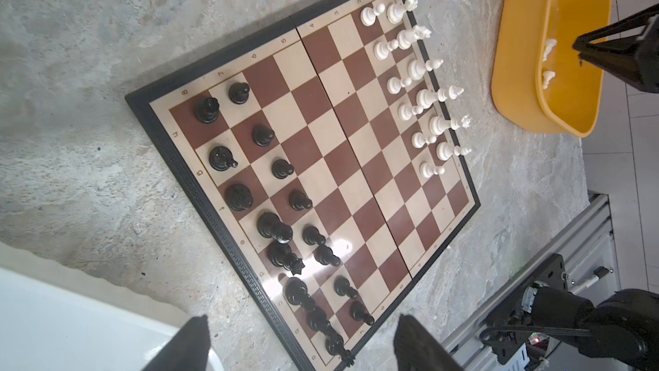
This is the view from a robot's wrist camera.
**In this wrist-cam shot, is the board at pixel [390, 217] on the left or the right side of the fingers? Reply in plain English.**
To line up with the board at pixel [390, 217], the gripper must shift right.

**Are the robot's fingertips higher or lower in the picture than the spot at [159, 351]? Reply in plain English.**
In the picture, the robot's fingertips appear higher than the spot at [159, 351].

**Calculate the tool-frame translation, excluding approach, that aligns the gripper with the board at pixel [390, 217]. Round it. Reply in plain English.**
The in-plane displacement from the gripper axis to the board at pixel [390, 217] amounts to 10 centimeters right and 10 centimeters down.

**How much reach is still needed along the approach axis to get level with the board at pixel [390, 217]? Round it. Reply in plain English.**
For the fingertips to be even with the board at pixel [390, 217], the arm must advance 19 centimeters.

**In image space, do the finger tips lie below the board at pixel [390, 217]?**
Yes.

